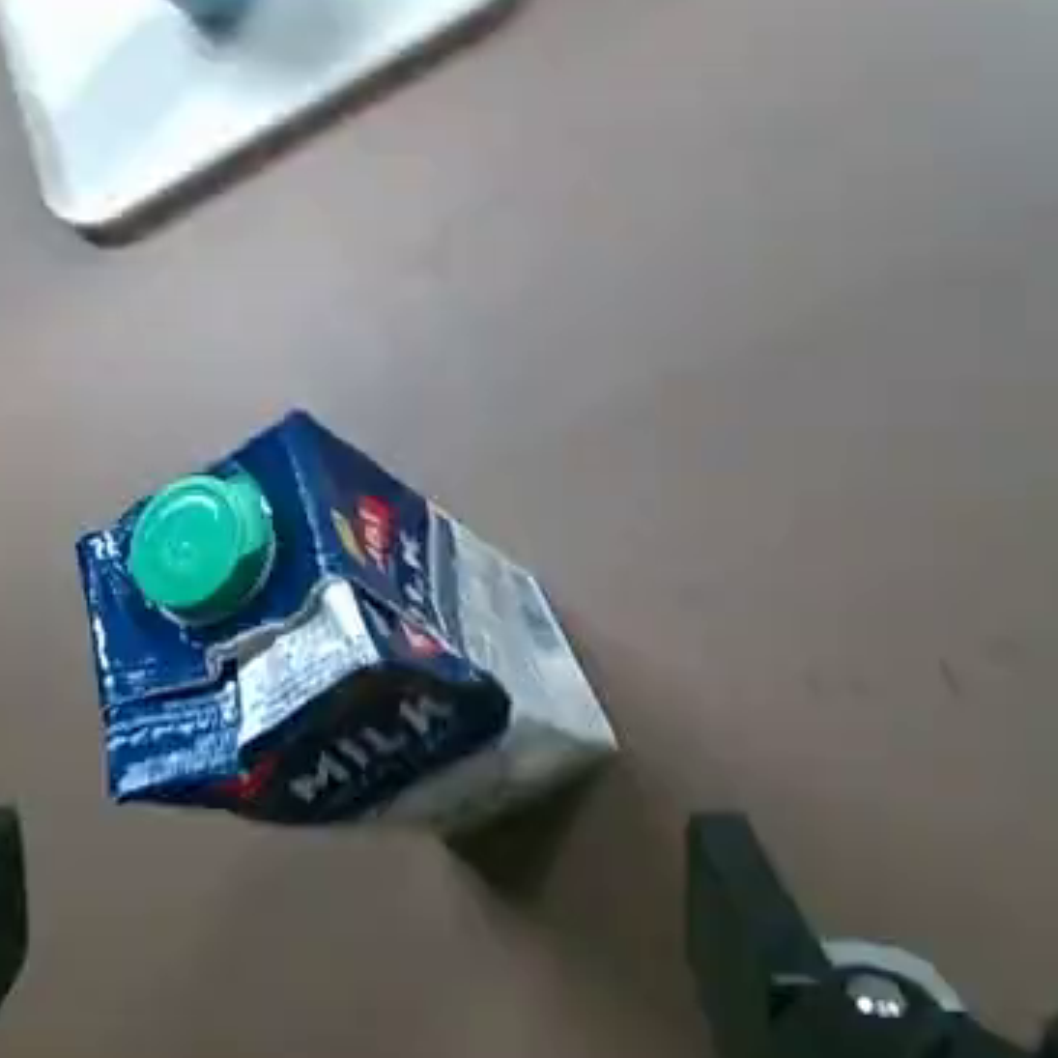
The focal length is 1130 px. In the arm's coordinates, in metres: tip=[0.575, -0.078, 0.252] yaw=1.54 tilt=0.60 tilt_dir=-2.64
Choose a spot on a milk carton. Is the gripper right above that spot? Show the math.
Milk carton: at (320, 647)
Where the gripper would land: (651, 864)
Gap right in the picture ≈ -0.033 m
Gap up in the picture ≈ 0.038 m
Picture right, in the arm's axes = (cos(yaw), sin(yaw)) = (cos(1.54), sin(1.54)) = (0.031, 1.000)
Picture up, in the arm's axes = (-sin(yaw), cos(yaw)) = (-1.000, 0.031)
Move = gap right * picture right + gap up * picture up = -0.033 * (0.031, 1.000) + 0.038 * (-1.000, 0.031) = (-0.039, -0.032) m
Target = tip + move = (0.575, -0.078) + (-0.039, -0.032) = (0.536, -0.110) m
Distance to move = sqrt((-0.039)^2 + (-0.032)^2) = 0.050 m
Lined up (within 0.02 m)? 0.050 >= 0.02, so no
